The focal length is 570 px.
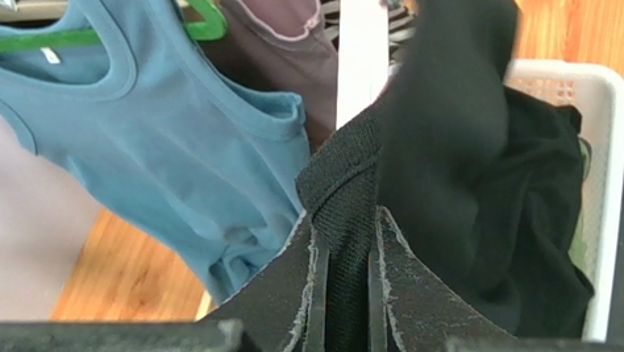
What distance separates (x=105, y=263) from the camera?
842 millimetres

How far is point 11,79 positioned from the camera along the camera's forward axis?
0.492m

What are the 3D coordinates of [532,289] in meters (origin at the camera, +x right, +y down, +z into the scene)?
(0.180, 0.092, 0.453)

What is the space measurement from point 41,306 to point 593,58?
80.5 centimetres

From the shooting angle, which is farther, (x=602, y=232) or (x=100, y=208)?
(x=100, y=208)

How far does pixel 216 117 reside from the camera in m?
0.438

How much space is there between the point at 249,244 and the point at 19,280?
366mm

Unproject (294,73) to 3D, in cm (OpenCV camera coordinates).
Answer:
(-1.5, -9.5, 52.2)

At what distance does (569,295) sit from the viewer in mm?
449

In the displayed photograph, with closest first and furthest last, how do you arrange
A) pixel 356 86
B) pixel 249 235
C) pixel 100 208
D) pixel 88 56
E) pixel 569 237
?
pixel 356 86
pixel 88 56
pixel 569 237
pixel 249 235
pixel 100 208

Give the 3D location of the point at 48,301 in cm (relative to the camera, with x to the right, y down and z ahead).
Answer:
(-37.1, 17.6, 84.0)

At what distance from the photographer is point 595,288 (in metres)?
0.455

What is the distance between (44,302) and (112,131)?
43.7 cm

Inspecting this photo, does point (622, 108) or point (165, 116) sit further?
point (622, 108)

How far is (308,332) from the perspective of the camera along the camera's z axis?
7.3 centimetres

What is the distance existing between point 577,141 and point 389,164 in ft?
1.548

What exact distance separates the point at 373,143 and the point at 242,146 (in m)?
0.349

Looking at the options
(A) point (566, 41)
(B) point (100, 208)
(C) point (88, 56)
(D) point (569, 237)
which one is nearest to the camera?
(C) point (88, 56)

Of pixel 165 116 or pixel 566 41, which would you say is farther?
pixel 566 41

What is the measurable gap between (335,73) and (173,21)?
24.1cm

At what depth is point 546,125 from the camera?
1.677 ft

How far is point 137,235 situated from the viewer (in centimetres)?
83.9

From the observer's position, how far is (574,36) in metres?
0.675
